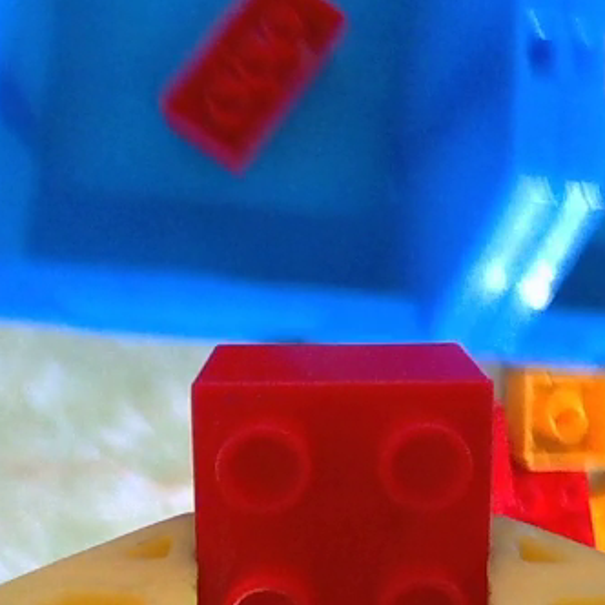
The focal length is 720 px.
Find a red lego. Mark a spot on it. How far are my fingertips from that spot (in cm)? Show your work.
Where the fingertips would meet: pixel (341, 511), depth: about 9.5 cm
Red lego: pixel (343, 456), depth: about 7.7 cm
Forward = object depth - fingertip depth = 7.7 - 9.5 = -1.8 cm
Right of the fingertips: about 0.0 cm
Down from the fingertips: about -1.2 cm
Straight-line distance = sqrt(forward^2 + right^2 + down^2) = sqrt((-1.8)^2 + 0.0^2 + (-1.2)^2) = 2.2 cm
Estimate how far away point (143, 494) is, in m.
0.241
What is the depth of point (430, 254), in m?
0.210
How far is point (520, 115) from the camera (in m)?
0.156
